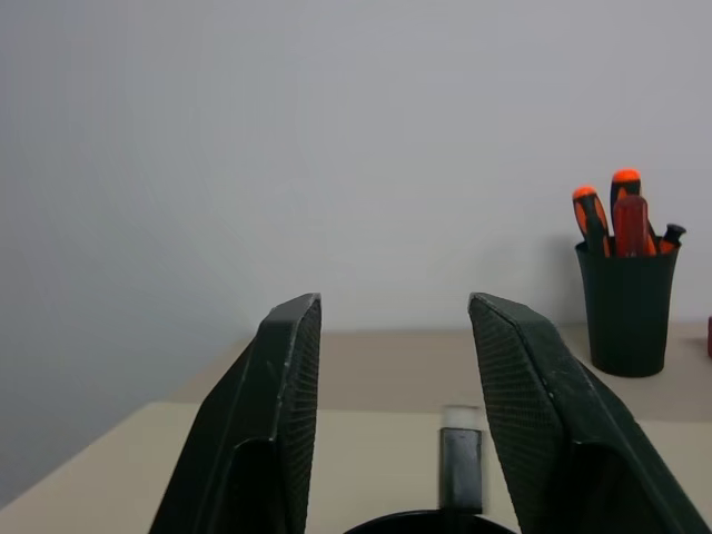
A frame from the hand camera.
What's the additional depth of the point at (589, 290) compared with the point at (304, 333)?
The gap is 33 centimeters.
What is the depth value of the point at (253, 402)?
6 centimeters or so.
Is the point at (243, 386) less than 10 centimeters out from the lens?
yep
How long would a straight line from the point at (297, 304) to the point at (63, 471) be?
Best guess: 40 centimeters.
